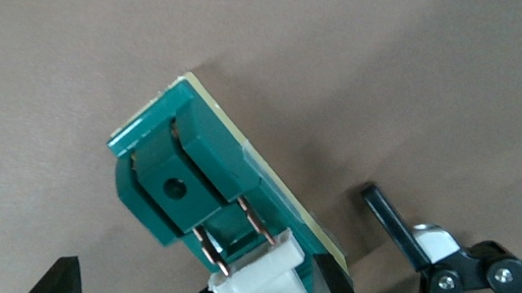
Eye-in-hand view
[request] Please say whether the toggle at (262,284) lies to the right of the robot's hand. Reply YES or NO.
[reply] YES
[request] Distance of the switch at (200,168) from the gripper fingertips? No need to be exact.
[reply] 5 cm
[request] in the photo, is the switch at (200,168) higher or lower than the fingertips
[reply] higher
